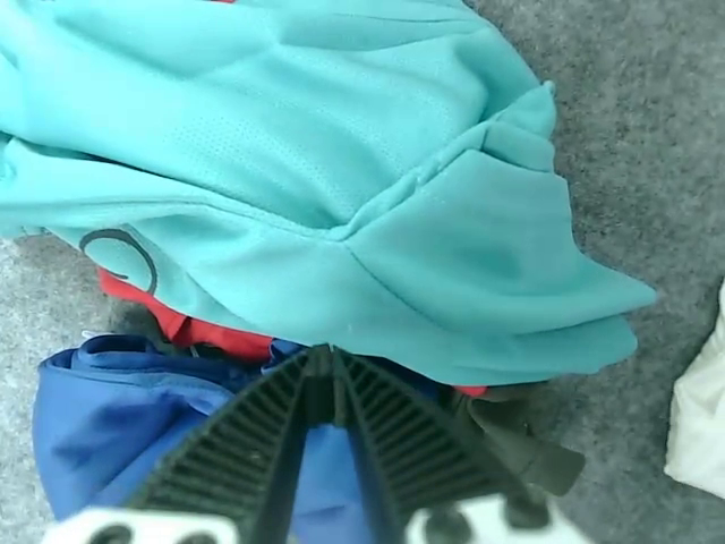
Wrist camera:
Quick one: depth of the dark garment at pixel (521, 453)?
21.0 cm.
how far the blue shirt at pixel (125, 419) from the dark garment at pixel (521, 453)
16.0 cm.
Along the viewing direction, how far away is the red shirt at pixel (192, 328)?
21.5 cm.
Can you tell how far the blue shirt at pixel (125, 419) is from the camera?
20.4 cm.
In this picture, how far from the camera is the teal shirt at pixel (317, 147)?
14.6 cm.
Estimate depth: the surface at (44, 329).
25.2 cm.
